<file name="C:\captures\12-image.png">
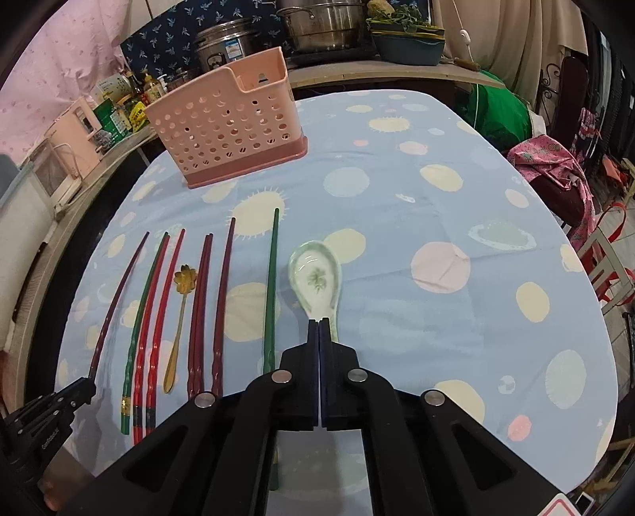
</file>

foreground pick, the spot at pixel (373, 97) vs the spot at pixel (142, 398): spot at pixel (142, 398)
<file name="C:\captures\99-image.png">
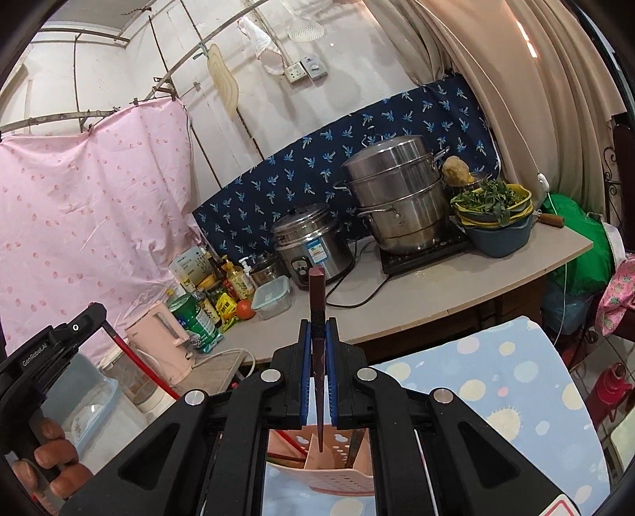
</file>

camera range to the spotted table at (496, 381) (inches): 11.8
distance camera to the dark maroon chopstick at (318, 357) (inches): 4.5
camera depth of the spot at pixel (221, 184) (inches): 46.6
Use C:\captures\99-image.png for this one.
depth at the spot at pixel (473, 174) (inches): 29.2
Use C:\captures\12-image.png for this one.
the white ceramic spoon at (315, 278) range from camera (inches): 7.2
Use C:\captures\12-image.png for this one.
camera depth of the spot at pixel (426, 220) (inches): 7.8
